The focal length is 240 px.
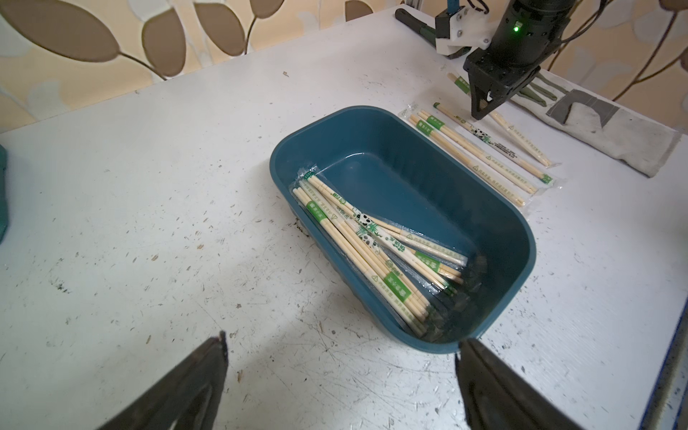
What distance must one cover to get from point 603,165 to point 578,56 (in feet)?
0.990

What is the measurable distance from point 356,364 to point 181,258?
20.4 cm

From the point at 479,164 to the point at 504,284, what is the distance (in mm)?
188

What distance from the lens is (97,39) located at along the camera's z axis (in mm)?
393

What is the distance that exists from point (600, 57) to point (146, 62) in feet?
2.867

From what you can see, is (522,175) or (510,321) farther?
(522,175)

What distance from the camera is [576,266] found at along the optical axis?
26.1cm

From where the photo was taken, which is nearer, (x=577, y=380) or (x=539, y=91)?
(x=577, y=380)

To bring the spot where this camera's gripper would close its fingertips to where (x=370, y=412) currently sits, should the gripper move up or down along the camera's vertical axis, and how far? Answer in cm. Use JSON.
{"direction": "down", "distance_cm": 9.8}

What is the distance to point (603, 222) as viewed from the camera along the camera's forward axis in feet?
0.960

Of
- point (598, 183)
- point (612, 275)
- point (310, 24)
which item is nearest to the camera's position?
point (612, 275)

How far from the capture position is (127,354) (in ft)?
0.681

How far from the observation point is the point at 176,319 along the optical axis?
0.224 m

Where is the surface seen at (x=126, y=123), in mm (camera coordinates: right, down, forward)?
(-329, -128, 365)

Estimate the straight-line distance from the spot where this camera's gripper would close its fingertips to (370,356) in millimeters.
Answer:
137

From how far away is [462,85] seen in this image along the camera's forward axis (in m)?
0.385

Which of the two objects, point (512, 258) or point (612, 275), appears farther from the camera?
point (612, 275)

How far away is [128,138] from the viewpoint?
0.348 metres

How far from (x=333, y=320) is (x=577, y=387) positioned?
0.699 ft

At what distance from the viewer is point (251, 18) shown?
0.504 metres

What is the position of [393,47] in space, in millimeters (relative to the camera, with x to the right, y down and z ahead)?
(109, -334, 519)

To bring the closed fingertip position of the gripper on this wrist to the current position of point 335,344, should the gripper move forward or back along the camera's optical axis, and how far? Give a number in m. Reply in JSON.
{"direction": "forward", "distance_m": 0.120}

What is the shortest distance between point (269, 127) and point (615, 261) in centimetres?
46.1

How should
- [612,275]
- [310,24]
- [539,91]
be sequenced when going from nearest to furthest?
[612,275] → [539,91] → [310,24]

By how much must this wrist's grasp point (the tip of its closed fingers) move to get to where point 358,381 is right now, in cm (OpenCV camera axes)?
(1.2, 8.2, 10.6)

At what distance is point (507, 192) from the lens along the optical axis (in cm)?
31.0

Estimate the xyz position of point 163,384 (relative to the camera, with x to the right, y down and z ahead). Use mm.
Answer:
(-52, 46, 69)
